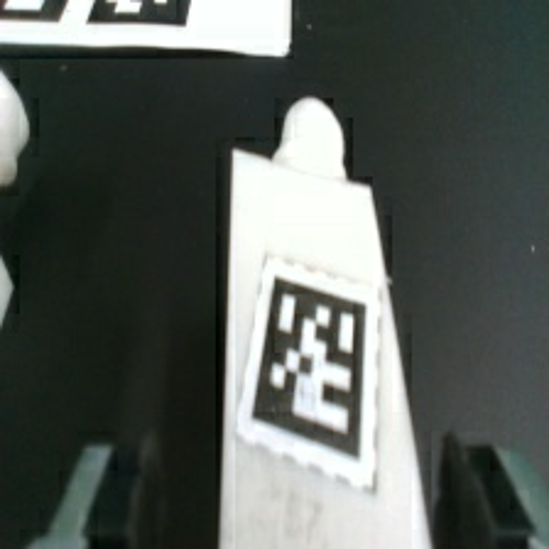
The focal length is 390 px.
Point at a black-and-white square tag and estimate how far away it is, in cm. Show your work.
Pixel: (312, 373)
Endpoints: (249, 361), (375, 382)
Apparent size = √((375 − 249)² + (382 − 361)²) = 128 px
Actual size ≈ 2.4 cm
Depth = focal length × actual size ÷ apparent size = 390 × 2.4 ÷ 128 = 7.3 cm
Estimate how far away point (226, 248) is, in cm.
13.5
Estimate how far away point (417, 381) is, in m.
0.116
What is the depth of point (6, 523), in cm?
9.8
